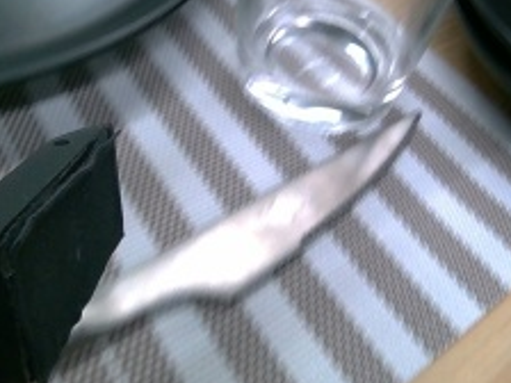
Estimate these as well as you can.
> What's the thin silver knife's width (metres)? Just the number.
0.02
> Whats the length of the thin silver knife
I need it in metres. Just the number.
0.10
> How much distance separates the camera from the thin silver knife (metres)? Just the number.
0.15
